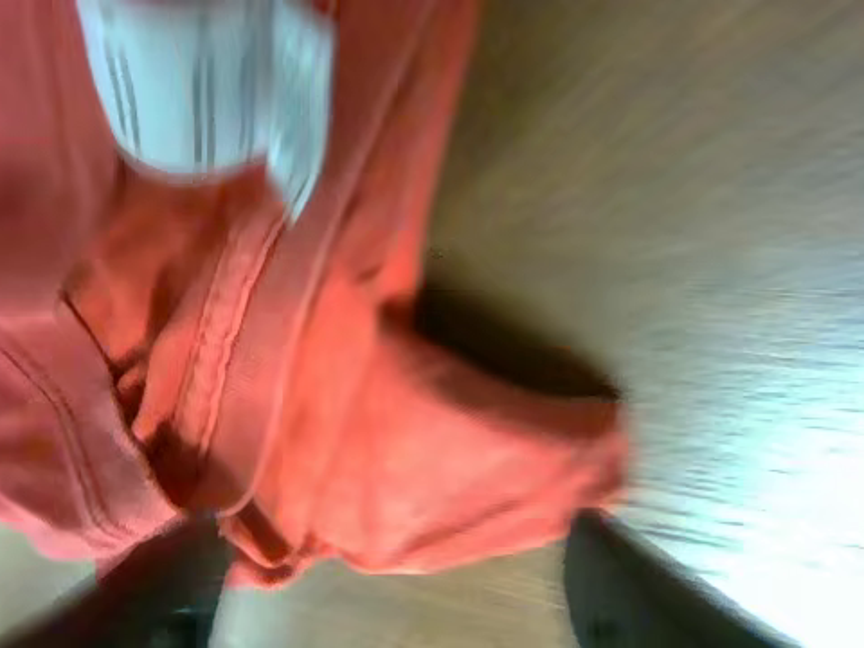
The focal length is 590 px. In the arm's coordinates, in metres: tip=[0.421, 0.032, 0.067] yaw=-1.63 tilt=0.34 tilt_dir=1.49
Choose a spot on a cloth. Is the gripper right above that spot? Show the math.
Cloth: pixel (128, 357)
Going straight down, the gripper lands at: (461, 394)
Offset right in the image ≈ -0.079 m
Offset up in the image ≈ 0.004 m
Image right, in the arm's axes = (cos(yaw), sin(yaw)) = (cos(-1.63), sin(-1.63)) = (-0.059, -0.998)
Image up, in the arm's axes = (-sin(yaw), cos(yaw)) = (0.998, -0.059)
Move = offset right × image right + offset up × image up = -0.079 × (-0.059, -0.998) + 0.004 × (0.998, -0.059) = (0.009, 0.079) m
Target = tip + move = (0.421, 0.032) + (0.009, 0.079) = (0.430, 0.111) m
Distance to move = √(0.009² + 0.079²) = 0.080 m
Lined up (within 0.02 m)? 0.080 ≥ 0.02, so no
